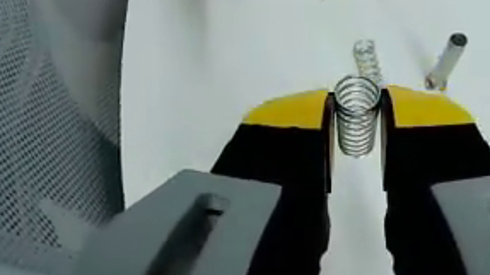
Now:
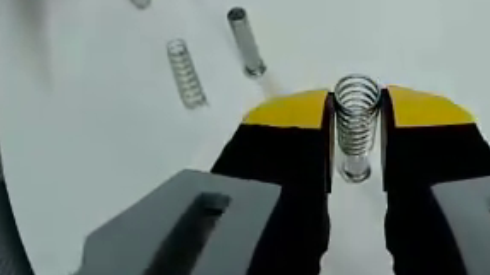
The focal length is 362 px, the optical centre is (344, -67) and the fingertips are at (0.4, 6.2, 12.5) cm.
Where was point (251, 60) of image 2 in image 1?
[438, 75]
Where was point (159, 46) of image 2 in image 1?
[341, 40]
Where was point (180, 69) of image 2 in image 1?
[361, 68]
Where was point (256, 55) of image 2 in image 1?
[448, 74]
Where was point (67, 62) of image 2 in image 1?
[226, 34]
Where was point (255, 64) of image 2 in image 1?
[439, 78]
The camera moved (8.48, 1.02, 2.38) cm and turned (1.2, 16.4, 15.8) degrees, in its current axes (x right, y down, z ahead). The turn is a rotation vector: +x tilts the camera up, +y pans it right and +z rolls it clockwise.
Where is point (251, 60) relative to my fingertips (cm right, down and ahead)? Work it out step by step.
In image 1: (438, 75)
Lens distortion: too large to triangulate
Estimated depth: about 21.6 cm
Right of the camera: about -5.9 cm
Down from the camera: about 8.1 cm
Offset = (right, down, depth) - fingertips = (-5.9, 8.1, 21.6) - (0.4, 6.2, 12.5) = (-6.3, 1.9, 9.1) cm
Between the fingers? no
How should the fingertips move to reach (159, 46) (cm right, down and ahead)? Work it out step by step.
In image 1: (341, 40)
Lens distortion: too large to triangulate
Estimated depth: about 23.9 cm
Right of the camera: about -14.0 cm
Down from the camera: about 8.6 cm
Offset = (right, down, depth) - fingertips = (-14.0, 8.6, 23.9) - (0.4, 6.2, 12.5) = (-14.4, 2.4, 11.4) cm
Between the fingers? no
